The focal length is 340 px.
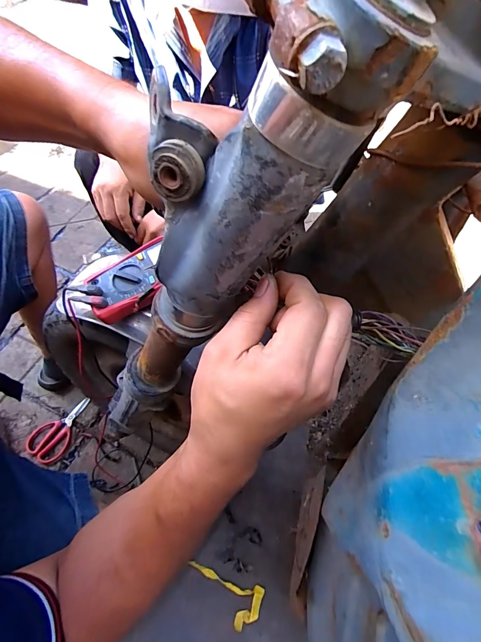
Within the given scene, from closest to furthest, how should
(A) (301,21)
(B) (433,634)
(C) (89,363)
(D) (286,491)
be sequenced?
(A) (301,21), (B) (433,634), (C) (89,363), (D) (286,491)

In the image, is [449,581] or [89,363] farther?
[89,363]

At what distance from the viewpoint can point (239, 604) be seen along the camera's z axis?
0.70 metres

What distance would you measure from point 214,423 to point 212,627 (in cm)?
72.2

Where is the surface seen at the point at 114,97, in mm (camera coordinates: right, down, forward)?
(-76, -135, 203)

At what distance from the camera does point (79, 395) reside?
939 mm

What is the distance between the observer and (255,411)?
192mm

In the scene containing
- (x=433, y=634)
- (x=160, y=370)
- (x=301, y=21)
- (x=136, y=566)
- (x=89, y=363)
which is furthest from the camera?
(x=89, y=363)

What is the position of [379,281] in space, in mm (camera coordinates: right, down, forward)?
(116, -33, 281)

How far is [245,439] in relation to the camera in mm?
206

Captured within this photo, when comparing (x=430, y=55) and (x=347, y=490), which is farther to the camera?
(x=347, y=490)

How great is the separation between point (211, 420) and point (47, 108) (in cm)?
23.4

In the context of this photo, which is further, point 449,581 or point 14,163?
point 14,163

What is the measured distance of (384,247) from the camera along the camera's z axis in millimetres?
246

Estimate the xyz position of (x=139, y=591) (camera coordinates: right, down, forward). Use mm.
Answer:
(-77, 205, 257)

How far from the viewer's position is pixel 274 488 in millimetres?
808

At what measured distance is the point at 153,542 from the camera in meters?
0.25

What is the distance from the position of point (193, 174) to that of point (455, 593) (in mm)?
230

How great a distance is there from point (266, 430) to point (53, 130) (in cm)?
25.7

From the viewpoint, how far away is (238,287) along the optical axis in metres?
0.22

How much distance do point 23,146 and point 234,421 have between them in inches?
76.90

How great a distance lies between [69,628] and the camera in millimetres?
256

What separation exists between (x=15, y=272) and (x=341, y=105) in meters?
0.67
